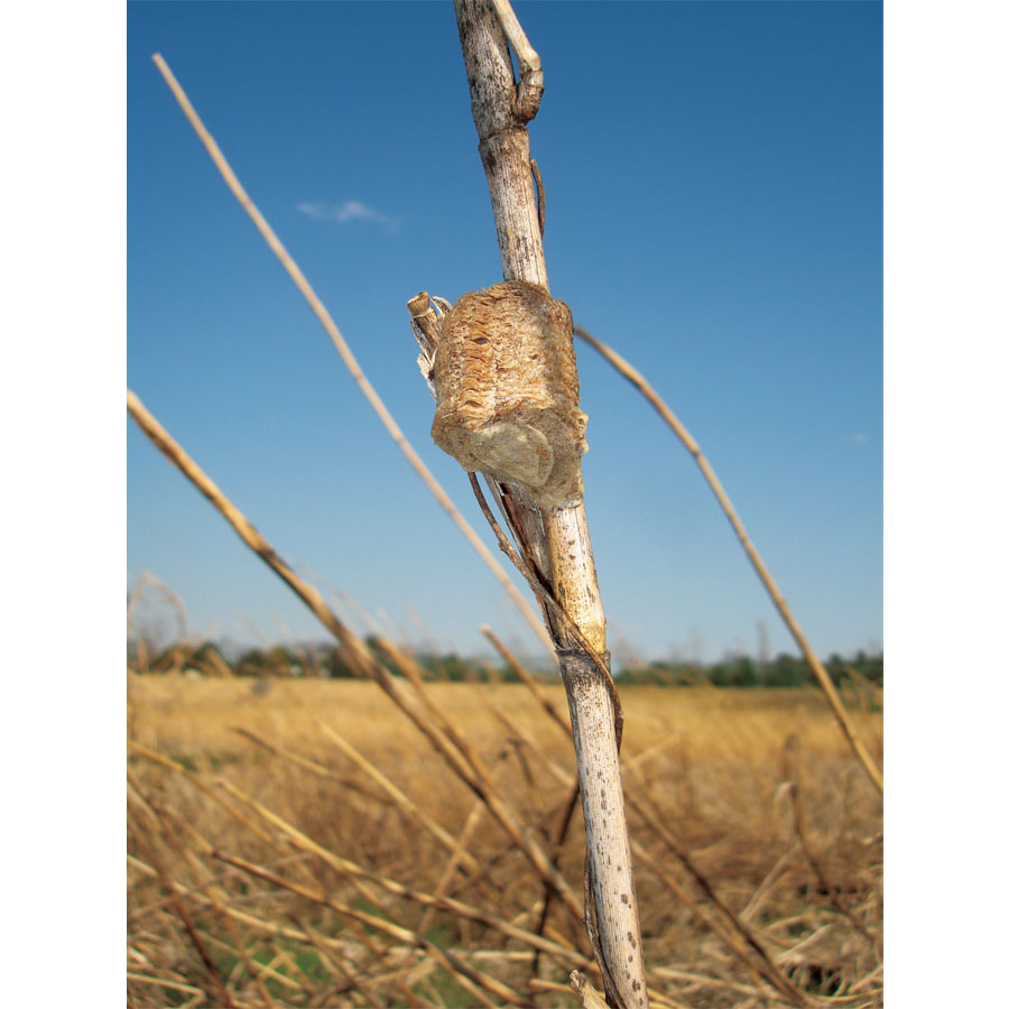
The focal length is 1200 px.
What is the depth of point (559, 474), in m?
0.180
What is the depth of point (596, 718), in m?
0.183
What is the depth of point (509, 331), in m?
0.178
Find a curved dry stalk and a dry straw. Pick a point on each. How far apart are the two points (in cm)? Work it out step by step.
Curved dry stalk: at (565, 518), depth ≈ 18.4 cm
Dry straw: at (344, 349), depth ≈ 30.0 cm
Difference across the image ≈ 6.4 cm
Depth difference = 30.0 − 18.4 = 11.6 cm
Distance = √(difference across the image² + depth difference²) = √(6.4² + 11.6²) = 13.2 cm
